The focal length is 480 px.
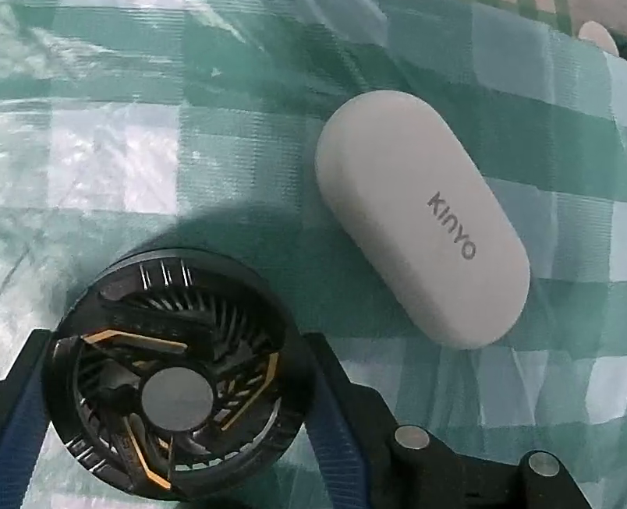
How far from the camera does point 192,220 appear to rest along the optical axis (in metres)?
0.123

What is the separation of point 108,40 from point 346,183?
0.073 m

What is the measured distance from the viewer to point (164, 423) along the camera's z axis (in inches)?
3.85

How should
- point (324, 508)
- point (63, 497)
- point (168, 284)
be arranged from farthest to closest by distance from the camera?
point (324, 508) > point (63, 497) > point (168, 284)

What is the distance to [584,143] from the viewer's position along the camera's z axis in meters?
0.154

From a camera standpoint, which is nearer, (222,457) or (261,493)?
(222,457)

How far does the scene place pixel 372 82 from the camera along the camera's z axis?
0.430 feet

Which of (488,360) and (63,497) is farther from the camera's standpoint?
(488,360)

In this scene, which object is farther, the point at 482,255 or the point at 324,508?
the point at 324,508

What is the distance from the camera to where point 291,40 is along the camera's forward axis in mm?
124

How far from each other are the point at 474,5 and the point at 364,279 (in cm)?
9.5

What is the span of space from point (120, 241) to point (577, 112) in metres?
0.160

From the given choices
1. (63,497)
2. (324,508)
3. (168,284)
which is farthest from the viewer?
(324,508)

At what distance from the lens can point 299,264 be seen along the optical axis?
13.2cm

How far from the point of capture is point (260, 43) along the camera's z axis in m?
0.122

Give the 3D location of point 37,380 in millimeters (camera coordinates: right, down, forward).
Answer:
(-57, 28, 88)

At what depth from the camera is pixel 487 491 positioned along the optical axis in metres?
0.077

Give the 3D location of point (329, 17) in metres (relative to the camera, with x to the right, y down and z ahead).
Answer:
(0.008, -0.066, 0.126)

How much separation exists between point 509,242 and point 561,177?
5.5cm

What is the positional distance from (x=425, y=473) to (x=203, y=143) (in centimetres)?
9.4

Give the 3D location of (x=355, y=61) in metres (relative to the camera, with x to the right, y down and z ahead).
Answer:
(0.014, -0.054, 0.129)

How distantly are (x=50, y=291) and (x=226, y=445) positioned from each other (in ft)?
0.206

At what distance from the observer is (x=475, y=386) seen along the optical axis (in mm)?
152
